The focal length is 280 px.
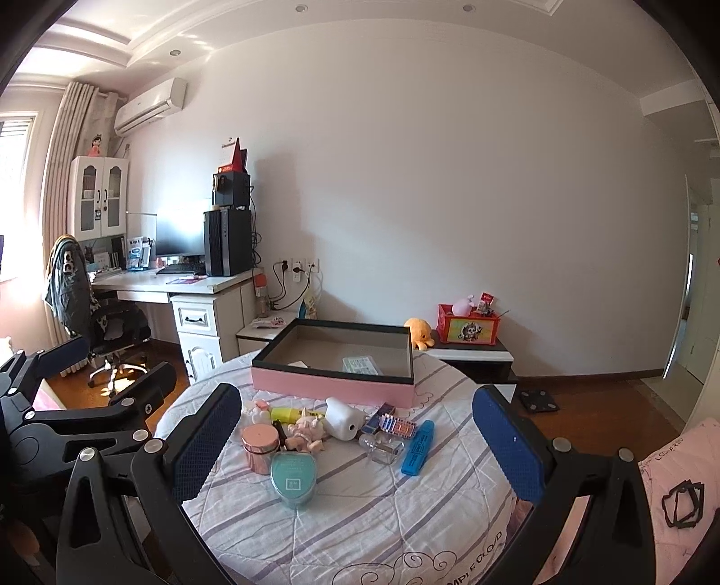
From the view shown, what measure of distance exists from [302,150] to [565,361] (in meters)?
2.333

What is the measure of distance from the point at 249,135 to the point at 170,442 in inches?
77.20

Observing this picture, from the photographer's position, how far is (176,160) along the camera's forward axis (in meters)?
1.580

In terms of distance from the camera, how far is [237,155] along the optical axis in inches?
51.53

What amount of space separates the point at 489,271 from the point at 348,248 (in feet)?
2.828

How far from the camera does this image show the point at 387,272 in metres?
1.618

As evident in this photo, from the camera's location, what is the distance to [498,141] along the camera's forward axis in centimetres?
131.3

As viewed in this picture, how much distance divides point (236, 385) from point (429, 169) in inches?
59.03

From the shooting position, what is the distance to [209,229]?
4.288ft

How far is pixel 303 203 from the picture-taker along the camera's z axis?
157.0cm

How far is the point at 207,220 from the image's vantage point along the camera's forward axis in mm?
1292

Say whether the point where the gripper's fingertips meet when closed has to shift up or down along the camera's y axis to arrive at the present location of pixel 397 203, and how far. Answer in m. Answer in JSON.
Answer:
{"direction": "up", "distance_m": 0.638}

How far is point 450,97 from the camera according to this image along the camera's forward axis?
4.190 feet

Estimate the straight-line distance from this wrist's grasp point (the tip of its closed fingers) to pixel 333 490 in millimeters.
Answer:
228

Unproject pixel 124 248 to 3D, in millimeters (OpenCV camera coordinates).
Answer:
(-2049, -532, 1800)

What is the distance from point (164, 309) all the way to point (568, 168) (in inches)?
128.24

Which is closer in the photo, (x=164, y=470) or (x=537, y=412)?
(x=164, y=470)

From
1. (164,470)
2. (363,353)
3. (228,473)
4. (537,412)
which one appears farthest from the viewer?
(537,412)

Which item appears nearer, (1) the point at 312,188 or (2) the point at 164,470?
(2) the point at 164,470

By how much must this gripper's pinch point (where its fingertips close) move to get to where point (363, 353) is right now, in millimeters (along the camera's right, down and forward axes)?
(19, 65, 497)

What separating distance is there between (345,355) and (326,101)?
1.601m

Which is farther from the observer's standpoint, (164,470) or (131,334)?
(131,334)

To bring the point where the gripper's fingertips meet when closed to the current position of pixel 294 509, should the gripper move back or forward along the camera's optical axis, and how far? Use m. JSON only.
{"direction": "forward", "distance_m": 0.112}

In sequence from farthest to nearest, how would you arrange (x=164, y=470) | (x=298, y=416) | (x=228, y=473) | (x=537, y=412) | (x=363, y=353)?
(x=537, y=412) > (x=363, y=353) > (x=298, y=416) > (x=228, y=473) > (x=164, y=470)

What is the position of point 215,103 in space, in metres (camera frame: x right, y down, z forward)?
(-1.023, -1.509, 1.433)

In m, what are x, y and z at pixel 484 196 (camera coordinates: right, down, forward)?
(0.773, -0.661, 1.426)

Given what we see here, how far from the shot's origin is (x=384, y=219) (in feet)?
5.057
